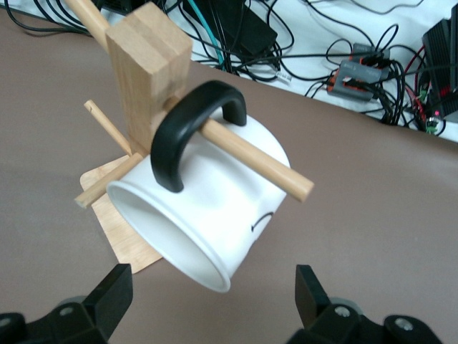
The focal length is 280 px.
Distance from the end of the fingers to the white cup, please. A rough figure will do.
about 0.05 m

